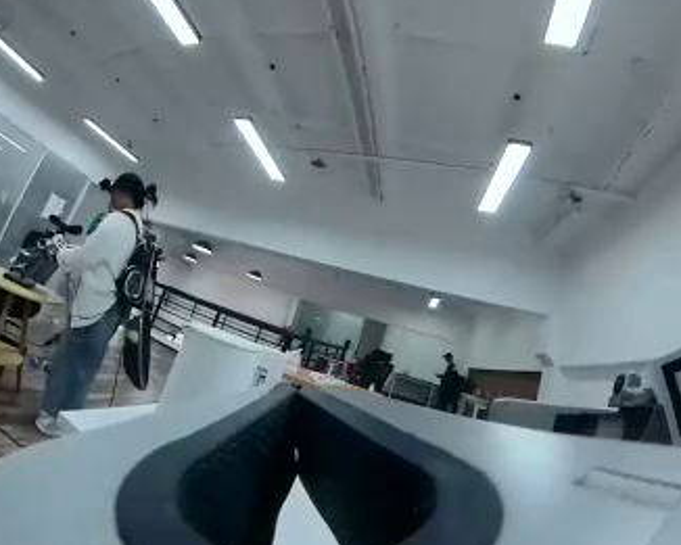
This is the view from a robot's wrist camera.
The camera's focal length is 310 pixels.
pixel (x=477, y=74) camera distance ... 7.4 feet.
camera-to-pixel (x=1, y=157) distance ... 9.7 feet.
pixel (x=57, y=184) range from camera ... 13.2 feet.
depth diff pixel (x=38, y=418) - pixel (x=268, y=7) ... -3.1 feet.
